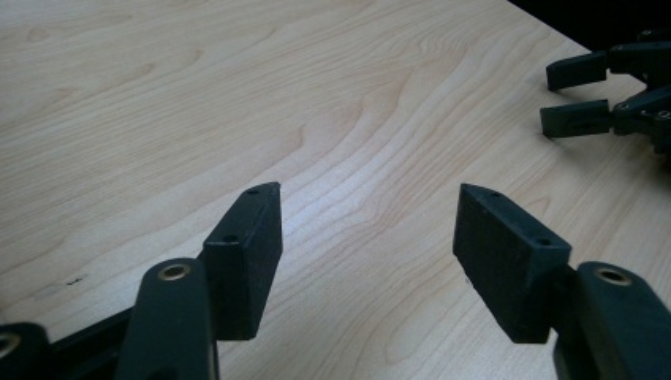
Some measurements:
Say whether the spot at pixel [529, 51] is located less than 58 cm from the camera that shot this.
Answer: yes
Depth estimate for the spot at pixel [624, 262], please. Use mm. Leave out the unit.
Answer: 204
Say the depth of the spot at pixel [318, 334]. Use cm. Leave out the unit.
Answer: 14.9
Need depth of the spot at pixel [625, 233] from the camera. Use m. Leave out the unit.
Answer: 0.218
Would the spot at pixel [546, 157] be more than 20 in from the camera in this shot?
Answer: no
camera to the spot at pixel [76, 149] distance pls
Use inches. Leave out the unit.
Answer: 7.0
